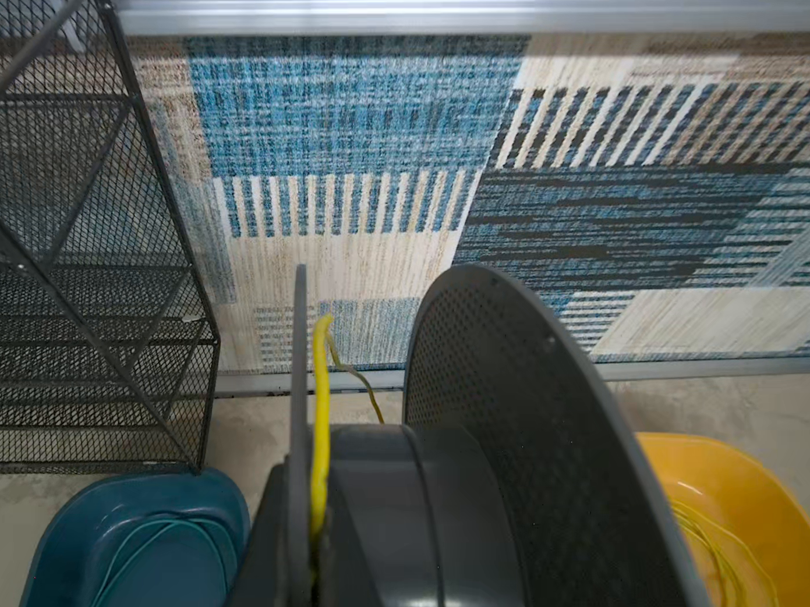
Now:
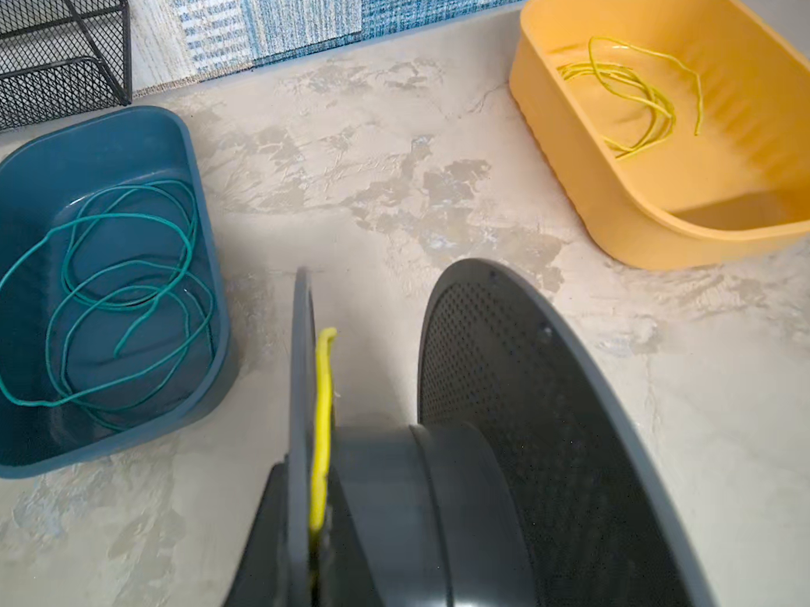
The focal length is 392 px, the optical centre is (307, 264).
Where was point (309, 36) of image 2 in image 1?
[372, 359]
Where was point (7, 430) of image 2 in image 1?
out of view
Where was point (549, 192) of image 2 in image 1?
out of view
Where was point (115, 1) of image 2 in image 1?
[209, 337]
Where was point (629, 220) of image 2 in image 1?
out of view
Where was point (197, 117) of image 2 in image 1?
[254, 434]
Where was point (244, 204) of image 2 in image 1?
hidden
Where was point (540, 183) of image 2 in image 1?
out of view
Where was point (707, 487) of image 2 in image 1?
out of view
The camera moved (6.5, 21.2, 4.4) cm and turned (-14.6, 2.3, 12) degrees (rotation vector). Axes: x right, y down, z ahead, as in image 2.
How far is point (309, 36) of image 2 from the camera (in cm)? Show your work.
Same point in image 1: (372, 359)
Lens distortion: small, but non-square pixels can throw off triangulation
Estimated depth ≈ 44.9 cm
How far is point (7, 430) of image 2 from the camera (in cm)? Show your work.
Same point in image 1: out of view, so can't triangulate
Estimated depth ≈ 24.1 cm
